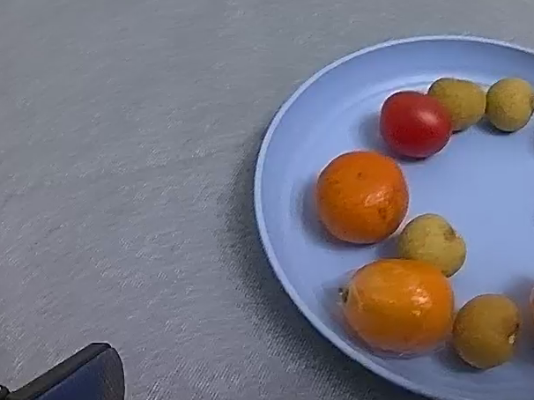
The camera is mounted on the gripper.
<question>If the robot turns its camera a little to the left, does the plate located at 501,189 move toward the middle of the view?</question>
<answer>no</answer>
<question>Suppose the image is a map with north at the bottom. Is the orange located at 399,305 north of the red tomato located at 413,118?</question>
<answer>yes</answer>
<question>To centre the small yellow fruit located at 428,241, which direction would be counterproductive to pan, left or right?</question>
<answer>left</answer>
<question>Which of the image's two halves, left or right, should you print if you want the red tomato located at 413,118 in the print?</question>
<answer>right</answer>
